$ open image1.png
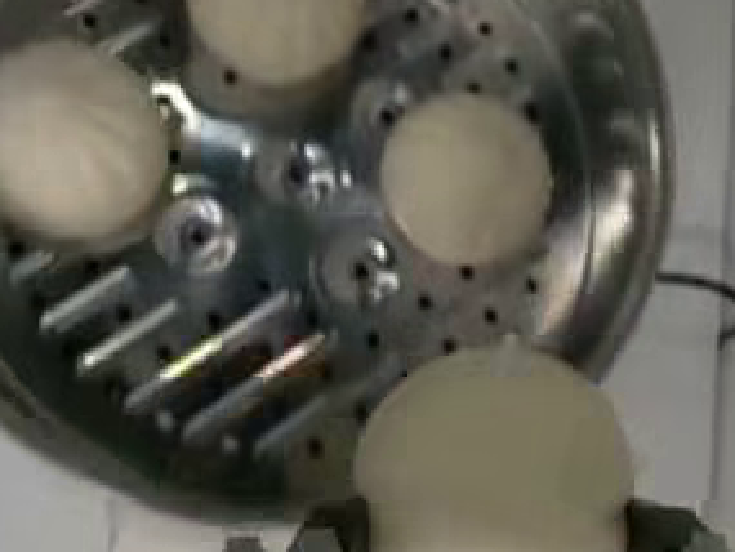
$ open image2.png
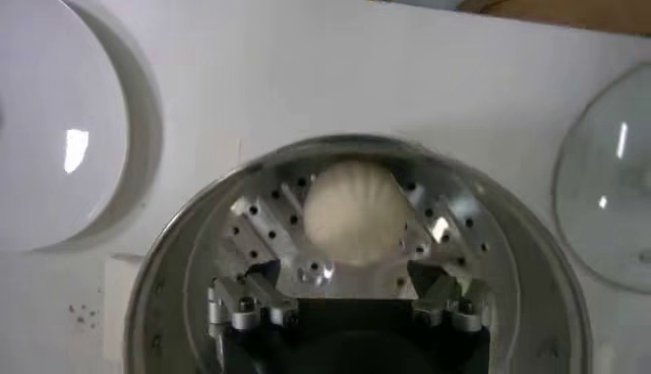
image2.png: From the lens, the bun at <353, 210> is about 21.8 cm away.
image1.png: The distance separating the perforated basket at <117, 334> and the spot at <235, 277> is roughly 5.2 cm.
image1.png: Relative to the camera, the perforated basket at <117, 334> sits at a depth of 35.3 cm.
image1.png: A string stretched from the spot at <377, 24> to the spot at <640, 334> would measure 27.9 cm.
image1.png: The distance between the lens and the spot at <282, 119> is 38.5 cm.
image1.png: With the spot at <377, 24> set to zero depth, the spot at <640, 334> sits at 15.2 cm.
